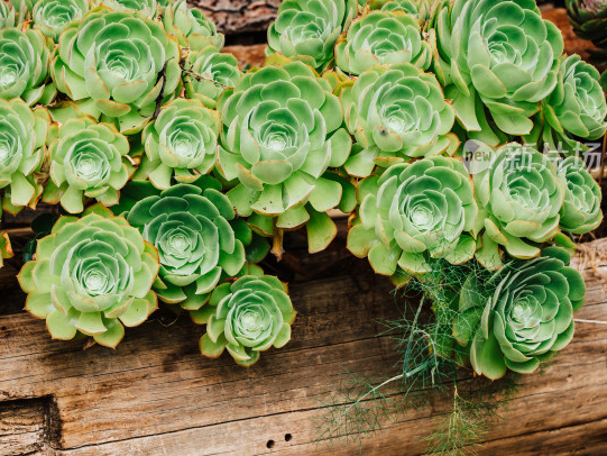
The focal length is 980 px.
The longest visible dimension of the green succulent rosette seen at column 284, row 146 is 0.217 meters.
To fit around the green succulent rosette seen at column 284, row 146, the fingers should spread 0.149 meters.
